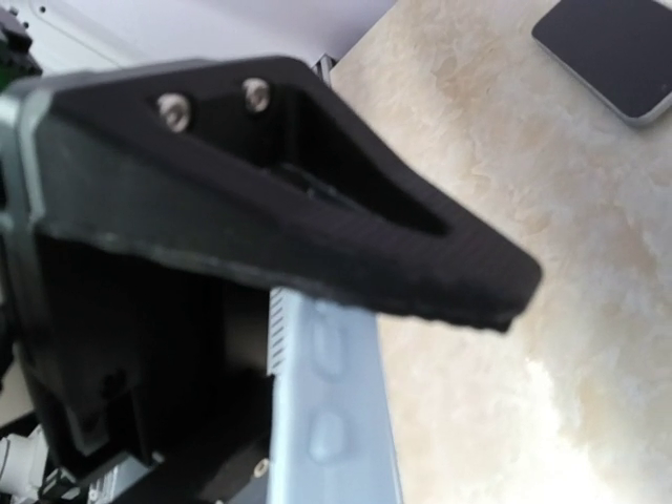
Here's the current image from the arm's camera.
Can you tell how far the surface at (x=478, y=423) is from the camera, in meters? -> 0.289
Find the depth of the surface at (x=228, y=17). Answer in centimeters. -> 63.2
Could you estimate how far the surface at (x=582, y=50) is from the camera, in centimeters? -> 32.3
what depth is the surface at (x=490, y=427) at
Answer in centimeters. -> 28.1
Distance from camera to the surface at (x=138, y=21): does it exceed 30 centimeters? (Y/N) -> Y
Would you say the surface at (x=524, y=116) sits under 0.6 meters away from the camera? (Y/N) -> Y
